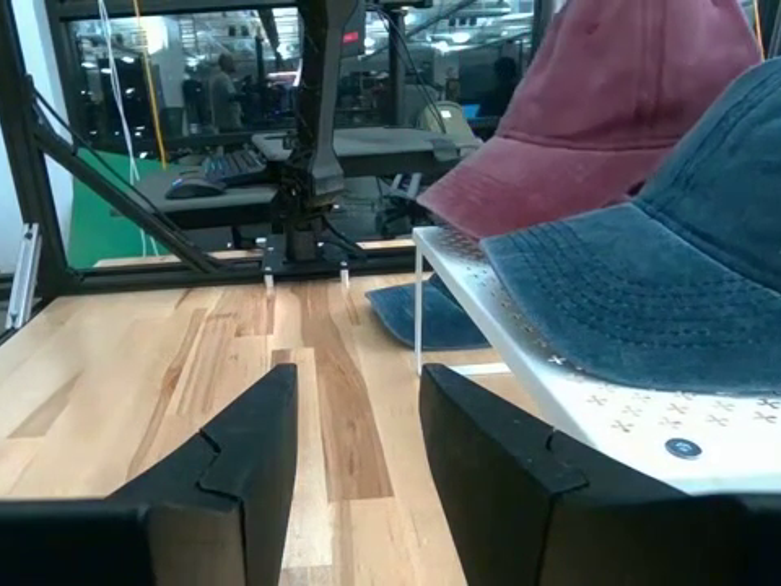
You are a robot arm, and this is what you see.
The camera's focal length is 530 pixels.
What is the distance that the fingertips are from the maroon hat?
31.8cm
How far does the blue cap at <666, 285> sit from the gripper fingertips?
16.4cm
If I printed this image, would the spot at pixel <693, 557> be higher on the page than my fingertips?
no
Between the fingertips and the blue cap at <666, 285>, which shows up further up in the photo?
the blue cap at <666, 285>
